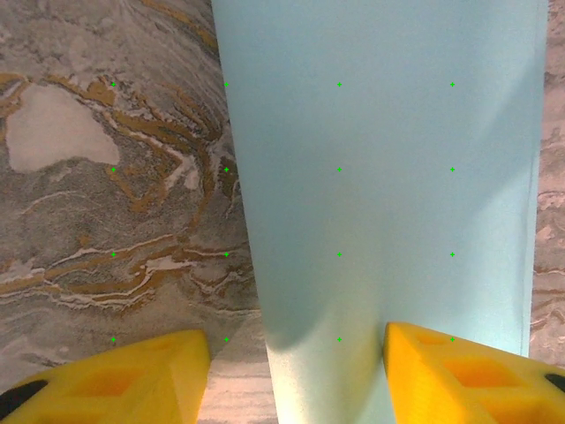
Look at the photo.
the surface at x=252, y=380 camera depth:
10 centimetres
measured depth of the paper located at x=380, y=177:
9 centimetres
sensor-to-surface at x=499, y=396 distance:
6 centimetres
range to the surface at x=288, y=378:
10 centimetres
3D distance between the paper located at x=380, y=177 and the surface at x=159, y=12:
6 centimetres
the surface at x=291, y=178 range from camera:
9 centimetres
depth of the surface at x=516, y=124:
10 centimetres
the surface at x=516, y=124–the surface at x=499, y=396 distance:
7 centimetres
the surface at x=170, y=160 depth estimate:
8 centimetres
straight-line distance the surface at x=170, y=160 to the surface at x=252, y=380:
6 centimetres
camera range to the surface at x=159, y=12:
7 centimetres
